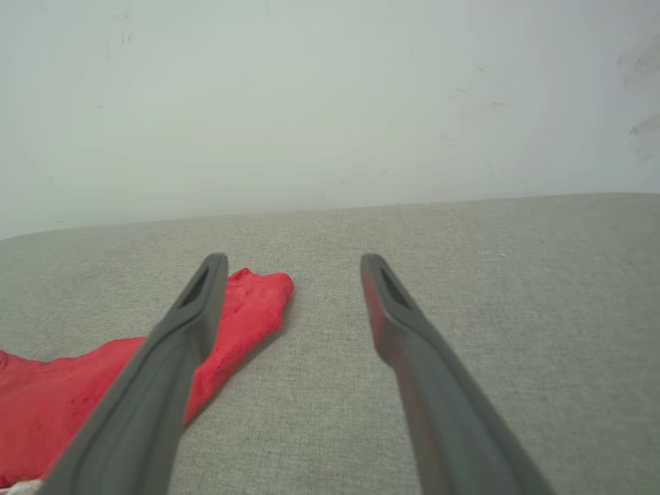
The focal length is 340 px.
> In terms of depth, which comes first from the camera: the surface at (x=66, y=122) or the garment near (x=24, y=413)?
Of the surface at (x=66, y=122) and the garment near (x=24, y=413), the shallower in depth is the garment near (x=24, y=413).
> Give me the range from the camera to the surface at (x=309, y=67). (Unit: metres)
From where the picture was taken, the surface at (x=309, y=67) is about 0.496 metres away.
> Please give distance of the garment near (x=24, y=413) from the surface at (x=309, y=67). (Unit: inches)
The distance separating the garment near (x=24, y=413) and the surface at (x=309, y=67) is roughly 20.2 inches.
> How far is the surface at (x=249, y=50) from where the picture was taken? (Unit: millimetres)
The range from the camera to the surface at (x=249, y=50) is 487 millimetres.
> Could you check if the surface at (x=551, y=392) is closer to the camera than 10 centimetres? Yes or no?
No.
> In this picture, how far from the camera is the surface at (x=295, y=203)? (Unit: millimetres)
The surface at (x=295, y=203) is at a depth of 626 millimetres.
